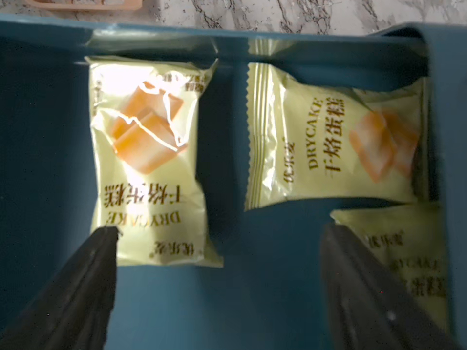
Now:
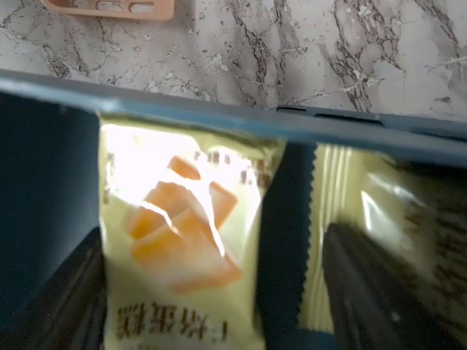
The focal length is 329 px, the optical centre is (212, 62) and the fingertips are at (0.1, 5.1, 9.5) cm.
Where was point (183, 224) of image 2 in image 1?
[148, 122]
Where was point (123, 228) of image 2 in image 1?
[107, 132]
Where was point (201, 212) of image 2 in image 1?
[160, 112]
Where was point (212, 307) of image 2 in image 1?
[169, 177]
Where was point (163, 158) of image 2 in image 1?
[135, 82]
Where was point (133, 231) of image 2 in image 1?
[114, 133]
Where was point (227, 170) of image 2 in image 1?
[177, 84]
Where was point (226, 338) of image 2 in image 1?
[179, 197]
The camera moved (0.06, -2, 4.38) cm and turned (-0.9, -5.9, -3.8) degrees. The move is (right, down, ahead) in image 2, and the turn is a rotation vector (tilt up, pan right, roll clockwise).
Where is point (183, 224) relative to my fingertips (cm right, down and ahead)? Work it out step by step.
In image 1: (148, 122)
Lens distortion: small
Without the rotation = (148, 122) rotated by (0.9, 5.9, 3.8) degrees = (179, 113)
Shift in y = 113 − 224 = -111 px
Pixels from centre = 113 − 62 = 51 px
Depth = (focal length × move down − pixels from centre × move ahead) / shift = (329 × (-2) − 51 × 4.38) / (-111) = (-658 − 223.38) / (-111) = -881.38 / (-111) = 7.9 cm
Right of the camera ≈ -0.7 cm
Down from the camera ≈ 3.7 cm
From the fingertips = (right, down, depth) − fingertips = (-0.7, 3.7, 7.9) − (0.1, 5.1, 9.5) = (-0.8, -1.4, -1.6) cm
If I closed now, would that point be between the fingertips? no
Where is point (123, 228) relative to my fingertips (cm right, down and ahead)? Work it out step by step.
In image 1: (107, 132)
Lens distortion: small
Without the rotation = (107, 132) rotated by (0.9, 5.9, 3.8) degrees = (139, 119)
Shift in y = 119 − 228 = -109 px
Pixels from centre = 119 − 62 = 57 px
Depth = (focal length × move down − pixels from centre × move ahead) / shift = (329 × (-2) − 57 × 4.38) / (-109) = (-658 − 249.66) / (-109) = -907.66 / (-109) = 8.3 cm
Right of the camera ≈ -2.3 cm
Down from the camera ≈ 3.9 cm
From the fingertips = (right, down, depth) − fingertips = (-2.3, 3.9, 8.3) − (0.1, 5.1, 9.5) = (-2.4, -1.2, -1.2) cm
If I closed now, would that point be between the fingertips? maybe
